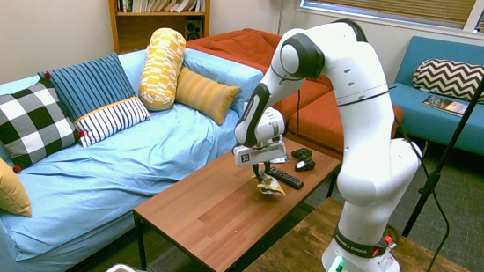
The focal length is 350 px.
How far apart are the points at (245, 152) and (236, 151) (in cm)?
3.7
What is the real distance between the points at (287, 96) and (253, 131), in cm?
15.6
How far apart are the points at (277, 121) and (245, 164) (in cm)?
23.9
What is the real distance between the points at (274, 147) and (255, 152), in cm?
7.3
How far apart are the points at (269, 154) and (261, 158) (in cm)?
3.4
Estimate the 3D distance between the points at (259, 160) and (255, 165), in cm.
2.5
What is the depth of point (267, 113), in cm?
117.9
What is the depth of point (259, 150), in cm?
130.9
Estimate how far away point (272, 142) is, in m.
1.296
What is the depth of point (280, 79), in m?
0.982
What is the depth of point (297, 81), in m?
0.973
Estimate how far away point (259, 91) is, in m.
1.032
